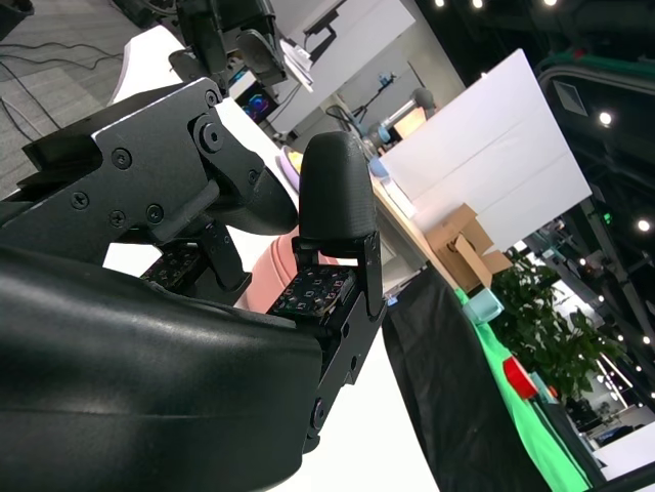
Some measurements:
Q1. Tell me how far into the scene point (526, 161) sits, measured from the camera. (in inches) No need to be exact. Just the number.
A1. 90

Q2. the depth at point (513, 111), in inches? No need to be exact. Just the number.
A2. 85

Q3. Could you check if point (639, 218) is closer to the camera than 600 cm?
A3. yes

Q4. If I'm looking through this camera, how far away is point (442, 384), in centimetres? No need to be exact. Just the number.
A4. 100

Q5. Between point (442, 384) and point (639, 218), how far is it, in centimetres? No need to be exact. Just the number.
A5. 438

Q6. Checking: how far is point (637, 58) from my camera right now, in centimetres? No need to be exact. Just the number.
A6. 301

